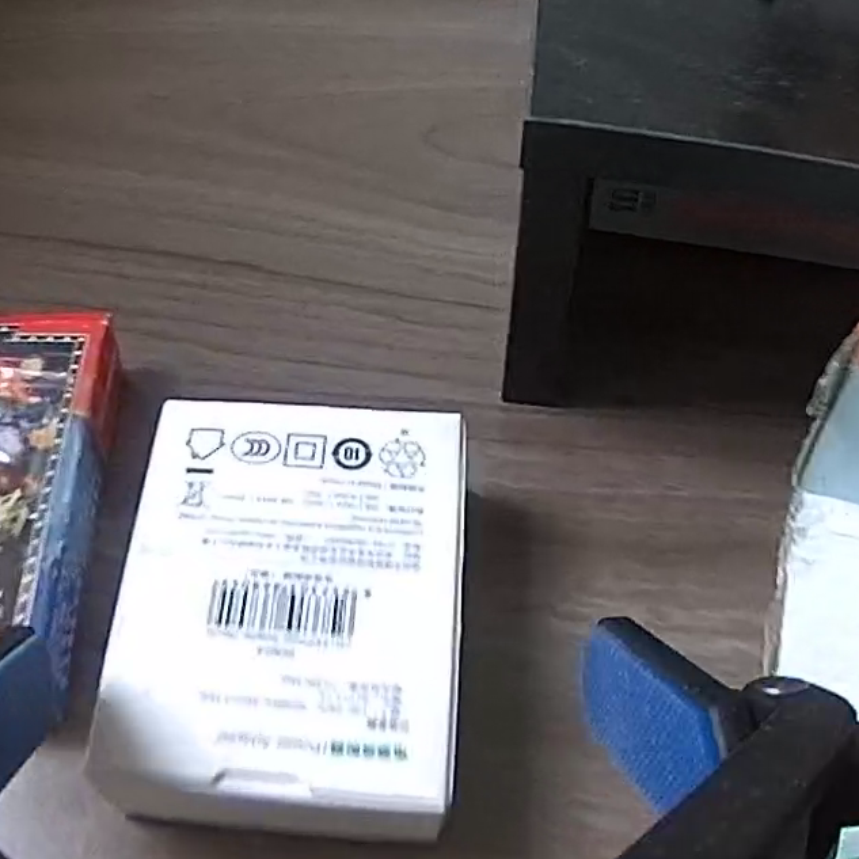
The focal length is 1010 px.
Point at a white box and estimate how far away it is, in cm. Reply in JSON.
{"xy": [280, 665], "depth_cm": 15.9}
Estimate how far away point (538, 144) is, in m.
0.167
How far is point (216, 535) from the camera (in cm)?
17.5
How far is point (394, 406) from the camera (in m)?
0.224
